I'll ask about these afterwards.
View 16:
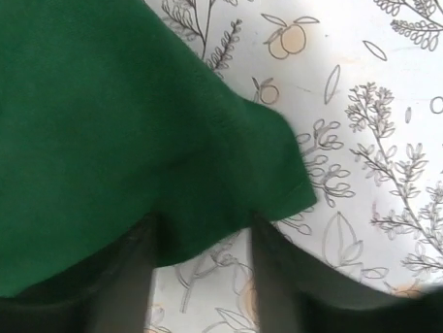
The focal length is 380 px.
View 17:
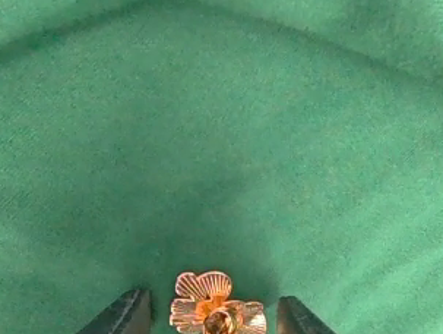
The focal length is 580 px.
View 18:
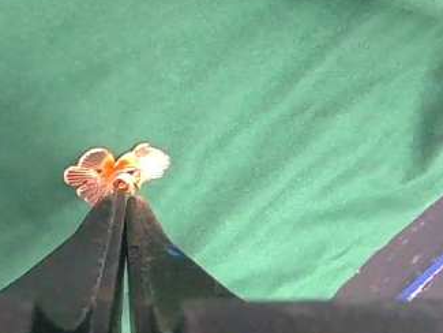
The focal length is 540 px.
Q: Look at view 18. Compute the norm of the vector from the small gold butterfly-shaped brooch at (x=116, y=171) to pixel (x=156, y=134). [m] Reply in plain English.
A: I'd say 0.016 m.
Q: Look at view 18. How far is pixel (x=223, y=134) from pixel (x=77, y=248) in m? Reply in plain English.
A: approx 0.084 m
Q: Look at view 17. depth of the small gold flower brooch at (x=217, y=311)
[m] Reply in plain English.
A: The depth is 0.145 m.
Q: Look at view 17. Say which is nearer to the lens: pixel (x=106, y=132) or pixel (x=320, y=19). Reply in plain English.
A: It's pixel (x=320, y=19).
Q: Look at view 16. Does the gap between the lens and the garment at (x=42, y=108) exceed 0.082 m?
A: Yes
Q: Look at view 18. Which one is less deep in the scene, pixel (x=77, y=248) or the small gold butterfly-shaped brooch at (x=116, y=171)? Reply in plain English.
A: Pixel (x=77, y=248), I think.
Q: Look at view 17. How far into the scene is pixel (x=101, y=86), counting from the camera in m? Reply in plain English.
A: I'd say 0.117 m.
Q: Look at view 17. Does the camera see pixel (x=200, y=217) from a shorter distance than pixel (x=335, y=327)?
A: Yes
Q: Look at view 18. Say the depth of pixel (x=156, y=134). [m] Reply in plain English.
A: I'd say 0.159 m.
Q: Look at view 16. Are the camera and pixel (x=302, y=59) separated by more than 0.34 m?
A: No
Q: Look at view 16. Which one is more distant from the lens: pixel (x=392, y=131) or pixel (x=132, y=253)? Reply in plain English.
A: Looks like pixel (x=392, y=131).
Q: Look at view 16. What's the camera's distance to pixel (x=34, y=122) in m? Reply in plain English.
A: The depth is 0.128 m.
